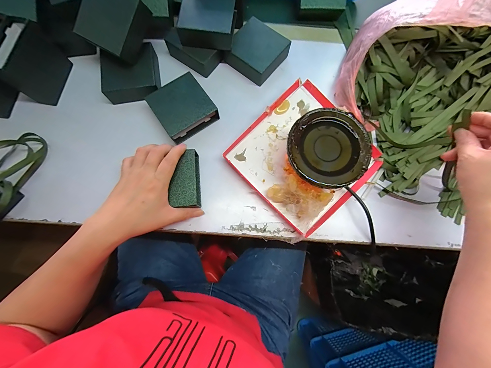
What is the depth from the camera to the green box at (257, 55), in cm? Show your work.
Edge pixels: (234, 34), (278, 66)
Physical span across the view ≈ 10.4 cm
Span in the image = √((278 − 234)² + (66 − 34)²) = 54 px
Focal length ≈ 210 px
Depth = focal length × physical span ÷ span in the image = 210 × 10.4 ÷ 54 = 40.4 cm
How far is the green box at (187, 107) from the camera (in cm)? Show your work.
Edge pixels: (168, 83), (198, 131)
Physical span across the view ≈ 10.0 cm
Span in the image = √((198 − 168)² + (131 − 83)²) = 57 px
Depth = focal length × physical span ÷ span in the image = 210 × 10.0 ÷ 57 = 36.8 cm
